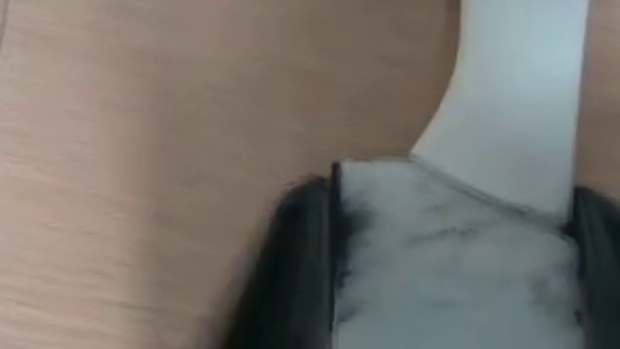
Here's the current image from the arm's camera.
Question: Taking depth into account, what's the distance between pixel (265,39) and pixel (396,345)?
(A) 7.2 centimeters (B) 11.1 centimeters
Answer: A

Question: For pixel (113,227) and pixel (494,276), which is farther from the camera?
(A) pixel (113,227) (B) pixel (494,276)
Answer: A

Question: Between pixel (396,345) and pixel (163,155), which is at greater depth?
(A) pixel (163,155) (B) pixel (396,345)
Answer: A

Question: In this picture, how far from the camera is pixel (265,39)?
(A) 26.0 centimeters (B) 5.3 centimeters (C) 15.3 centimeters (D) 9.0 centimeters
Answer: C

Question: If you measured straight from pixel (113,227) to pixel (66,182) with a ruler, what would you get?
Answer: 1.3 centimeters.

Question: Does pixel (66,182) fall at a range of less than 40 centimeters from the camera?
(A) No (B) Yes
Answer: B

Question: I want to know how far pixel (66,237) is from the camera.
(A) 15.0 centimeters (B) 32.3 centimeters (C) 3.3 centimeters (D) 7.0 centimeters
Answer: A

